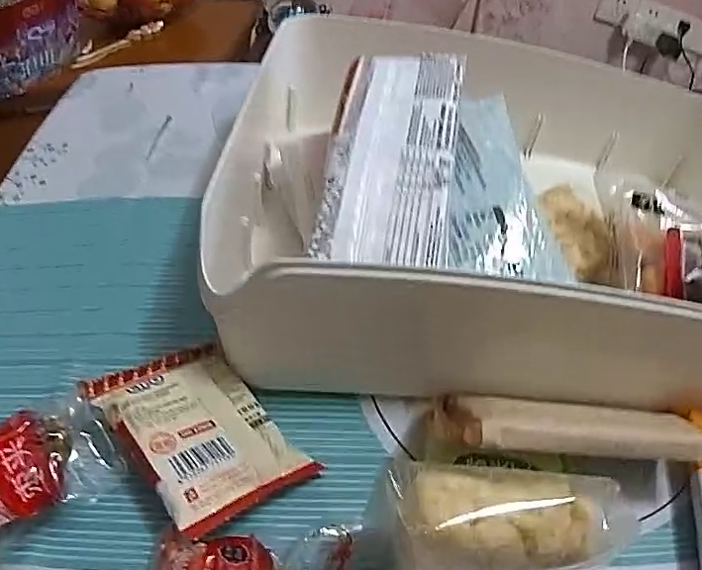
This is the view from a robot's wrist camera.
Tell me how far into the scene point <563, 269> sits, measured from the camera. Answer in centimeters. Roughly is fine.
~28 cm
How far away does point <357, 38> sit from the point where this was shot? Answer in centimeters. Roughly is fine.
~38 cm
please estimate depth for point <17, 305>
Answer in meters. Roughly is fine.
~0.31 m
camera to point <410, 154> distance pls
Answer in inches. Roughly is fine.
~10 in
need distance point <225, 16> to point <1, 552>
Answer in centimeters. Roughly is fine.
~106 cm
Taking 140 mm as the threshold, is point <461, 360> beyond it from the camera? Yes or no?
Yes
